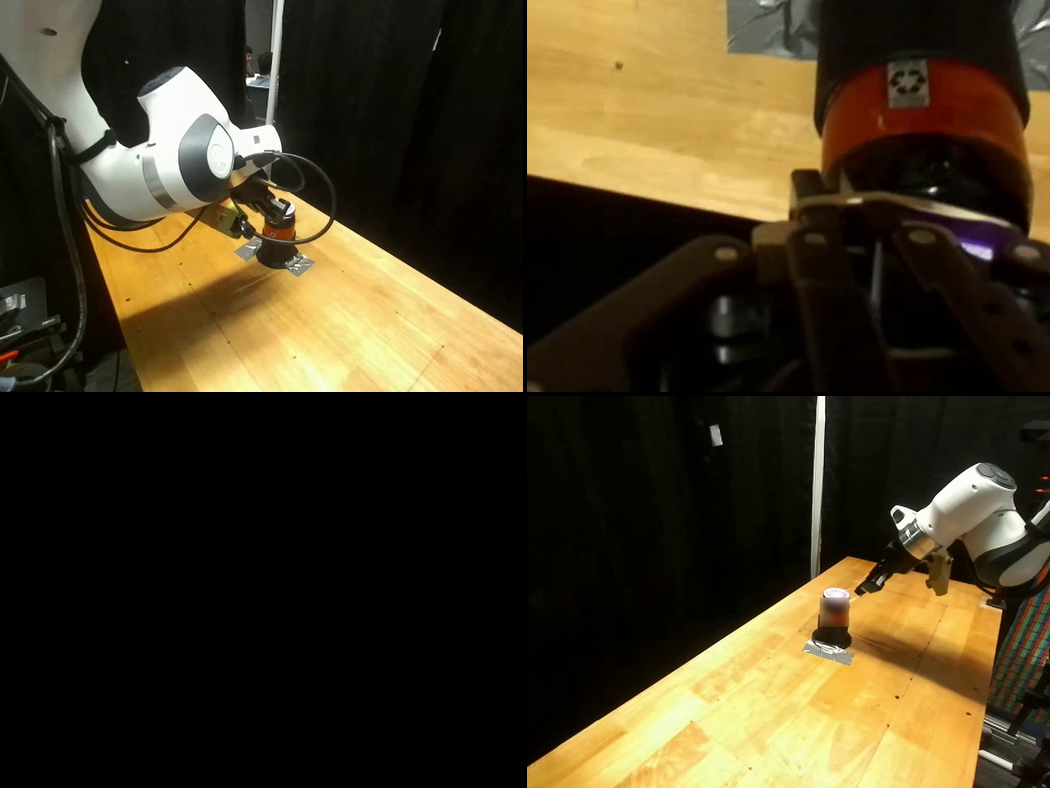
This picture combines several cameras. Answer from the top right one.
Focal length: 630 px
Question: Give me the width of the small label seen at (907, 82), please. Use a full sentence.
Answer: The width across the small label seen at (907, 82) works out to 14 mm.

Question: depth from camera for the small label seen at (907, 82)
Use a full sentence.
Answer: In this image, the depth of the small label seen at (907, 82) is roughly 215 mm.

